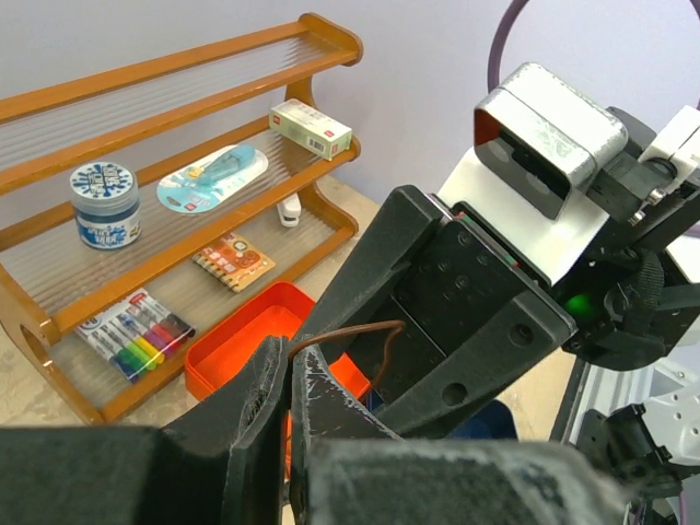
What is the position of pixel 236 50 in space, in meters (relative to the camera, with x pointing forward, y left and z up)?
(0.555, 0.136, 0.254)

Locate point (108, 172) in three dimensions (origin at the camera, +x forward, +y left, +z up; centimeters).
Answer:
(46.0, 24.6, 9.2)

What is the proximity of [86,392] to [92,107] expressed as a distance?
1.047 feet

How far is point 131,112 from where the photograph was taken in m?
0.435

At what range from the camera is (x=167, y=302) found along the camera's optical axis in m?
0.628

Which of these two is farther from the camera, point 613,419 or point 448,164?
point 448,164

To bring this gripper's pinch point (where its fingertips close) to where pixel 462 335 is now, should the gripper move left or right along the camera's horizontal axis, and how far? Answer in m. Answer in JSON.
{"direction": "right", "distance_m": 0.064}

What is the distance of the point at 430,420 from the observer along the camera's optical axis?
17.6 cm

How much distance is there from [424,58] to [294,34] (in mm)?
232

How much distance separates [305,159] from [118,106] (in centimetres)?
28.8

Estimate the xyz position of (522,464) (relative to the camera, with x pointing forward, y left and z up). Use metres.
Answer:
(0.033, -0.012, -0.014)

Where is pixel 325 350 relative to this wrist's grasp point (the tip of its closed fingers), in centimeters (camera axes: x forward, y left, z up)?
(5.5, -0.8, -1.1)

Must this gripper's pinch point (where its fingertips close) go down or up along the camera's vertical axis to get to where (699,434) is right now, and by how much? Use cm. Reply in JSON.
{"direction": "down", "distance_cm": 14.1}

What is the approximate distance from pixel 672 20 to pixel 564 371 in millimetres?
485

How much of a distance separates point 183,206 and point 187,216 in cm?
1.5

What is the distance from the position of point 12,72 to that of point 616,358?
60.8 cm

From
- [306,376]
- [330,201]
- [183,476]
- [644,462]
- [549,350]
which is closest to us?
[183,476]

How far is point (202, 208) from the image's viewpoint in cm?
55.2

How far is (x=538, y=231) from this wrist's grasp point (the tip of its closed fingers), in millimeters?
105

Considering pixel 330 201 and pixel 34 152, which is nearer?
pixel 34 152

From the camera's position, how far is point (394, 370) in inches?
8.69

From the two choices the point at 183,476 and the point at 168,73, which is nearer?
the point at 183,476

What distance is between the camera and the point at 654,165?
0.495 ft

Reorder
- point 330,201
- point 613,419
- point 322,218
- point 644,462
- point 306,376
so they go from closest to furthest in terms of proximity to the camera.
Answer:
point 306,376 → point 644,462 → point 613,419 → point 322,218 → point 330,201

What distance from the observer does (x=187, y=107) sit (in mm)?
449

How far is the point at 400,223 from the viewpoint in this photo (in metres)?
0.189

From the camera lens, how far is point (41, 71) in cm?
50.1
